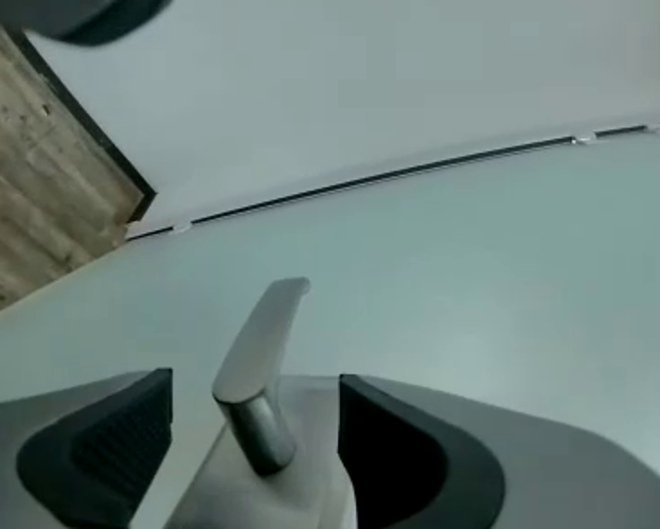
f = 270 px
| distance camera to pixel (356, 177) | 30.7 inches |
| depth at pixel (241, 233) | 30.5 inches |
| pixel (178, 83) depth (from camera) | 26.6 inches |
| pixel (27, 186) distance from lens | 20.0 inches |
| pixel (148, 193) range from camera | 39.2 inches |
